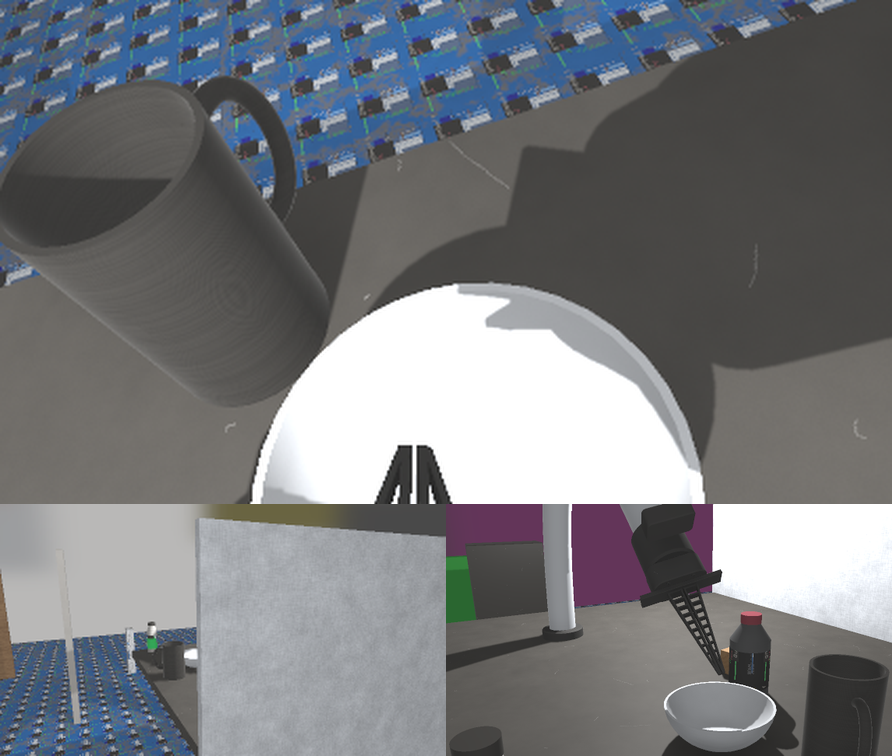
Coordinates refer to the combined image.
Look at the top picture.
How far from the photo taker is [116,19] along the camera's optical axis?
6.907ft

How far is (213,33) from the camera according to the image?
193.4 centimetres

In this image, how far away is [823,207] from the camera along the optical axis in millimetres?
277

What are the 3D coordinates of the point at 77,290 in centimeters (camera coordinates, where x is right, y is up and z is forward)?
(-11.5, -1.1, 21.0)

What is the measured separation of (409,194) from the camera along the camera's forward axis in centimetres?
32.9

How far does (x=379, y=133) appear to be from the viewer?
5.081 feet

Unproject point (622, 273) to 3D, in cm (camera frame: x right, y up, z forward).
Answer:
(7.0, -0.8, 28.0)

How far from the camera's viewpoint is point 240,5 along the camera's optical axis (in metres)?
1.992

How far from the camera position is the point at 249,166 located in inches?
62.23

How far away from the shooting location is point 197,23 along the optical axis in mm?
1986

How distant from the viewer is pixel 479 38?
166.2 cm
